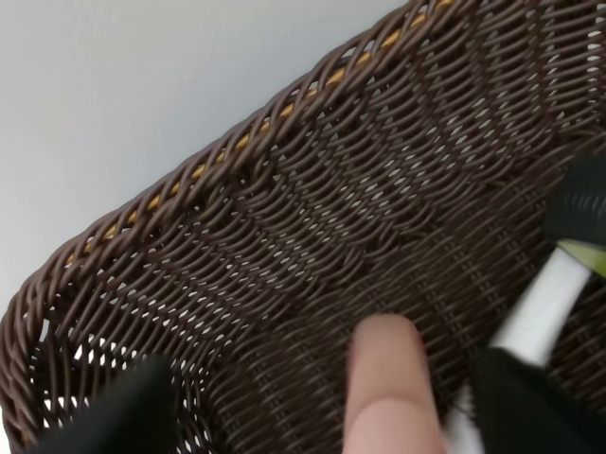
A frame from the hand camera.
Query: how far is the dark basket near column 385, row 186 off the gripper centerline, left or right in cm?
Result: right: 3.1
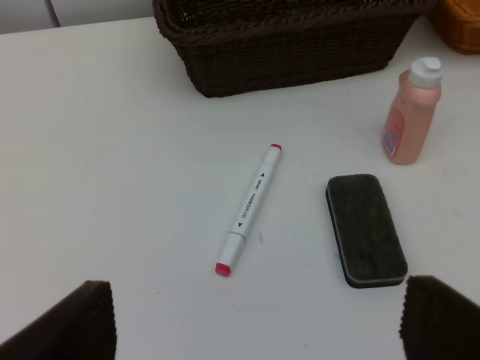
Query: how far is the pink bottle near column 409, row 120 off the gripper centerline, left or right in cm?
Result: right: 15.6
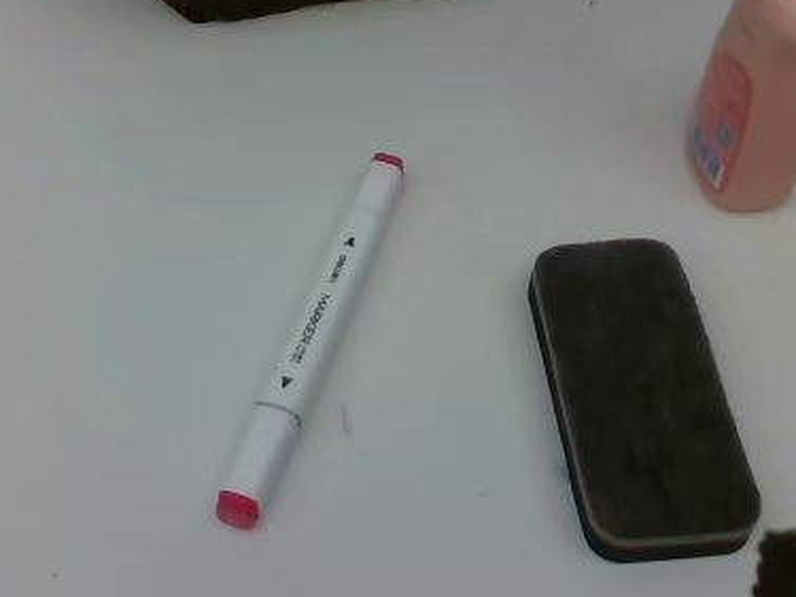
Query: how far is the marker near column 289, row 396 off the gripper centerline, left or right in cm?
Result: left: 0.5
